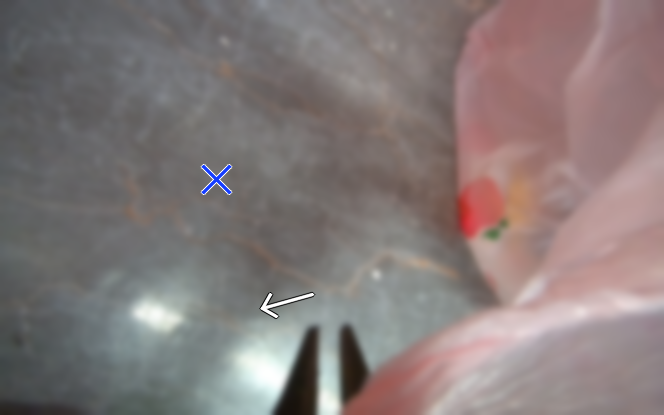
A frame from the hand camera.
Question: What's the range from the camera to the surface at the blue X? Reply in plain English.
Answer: It's 15.1 cm away.

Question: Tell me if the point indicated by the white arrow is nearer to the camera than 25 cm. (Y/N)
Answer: Y

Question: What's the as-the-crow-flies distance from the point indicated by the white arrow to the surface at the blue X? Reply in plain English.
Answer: ~8.4 cm

